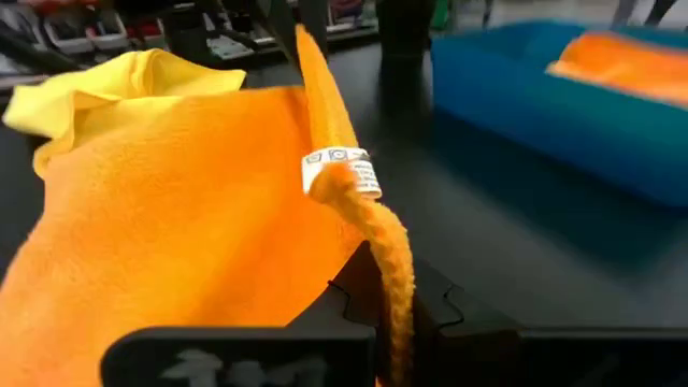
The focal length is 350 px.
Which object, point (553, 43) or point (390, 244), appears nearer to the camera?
point (390, 244)

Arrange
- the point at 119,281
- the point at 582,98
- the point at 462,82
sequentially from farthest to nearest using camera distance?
1. the point at 462,82
2. the point at 582,98
3. the point at 119,281

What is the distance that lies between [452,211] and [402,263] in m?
0.162

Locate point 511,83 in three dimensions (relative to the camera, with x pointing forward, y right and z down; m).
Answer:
(0.302, 0.145, -0.097)

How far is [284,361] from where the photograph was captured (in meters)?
0.036

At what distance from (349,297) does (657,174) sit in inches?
10.68

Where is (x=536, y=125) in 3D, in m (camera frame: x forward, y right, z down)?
(0.292, 0.161, -0.059)

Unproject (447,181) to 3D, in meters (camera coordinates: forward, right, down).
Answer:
(0.253, 0.074, -0.010)

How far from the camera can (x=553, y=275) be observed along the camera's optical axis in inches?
7.32

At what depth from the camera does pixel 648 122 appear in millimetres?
227

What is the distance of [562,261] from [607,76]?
11.29 inches

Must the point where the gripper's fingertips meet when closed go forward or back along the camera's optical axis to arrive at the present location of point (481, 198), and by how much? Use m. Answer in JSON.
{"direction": "forward", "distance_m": 0.130}

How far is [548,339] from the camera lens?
34 millimetres

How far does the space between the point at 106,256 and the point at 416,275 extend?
11.7 cm

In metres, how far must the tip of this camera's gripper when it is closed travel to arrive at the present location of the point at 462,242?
0.112

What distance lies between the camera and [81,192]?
13.5 centimetres

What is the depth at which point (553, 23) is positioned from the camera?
42.4cm

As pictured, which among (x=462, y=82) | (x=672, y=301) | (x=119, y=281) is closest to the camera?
(x=119, y=281)

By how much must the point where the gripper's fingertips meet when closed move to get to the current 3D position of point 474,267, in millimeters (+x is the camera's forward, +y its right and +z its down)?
(81, 60, 21)

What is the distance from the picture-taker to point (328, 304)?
2.58 inches

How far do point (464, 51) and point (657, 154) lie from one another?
17.9 centimetres

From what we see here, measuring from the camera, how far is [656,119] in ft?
0.732

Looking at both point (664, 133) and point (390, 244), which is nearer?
point (390, 244)

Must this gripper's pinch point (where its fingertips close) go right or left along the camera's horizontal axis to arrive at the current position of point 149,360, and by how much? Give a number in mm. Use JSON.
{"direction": "left", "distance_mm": 31}

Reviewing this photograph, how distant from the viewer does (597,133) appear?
0.258m

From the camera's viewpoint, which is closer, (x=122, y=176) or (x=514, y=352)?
(x=514, y=352)
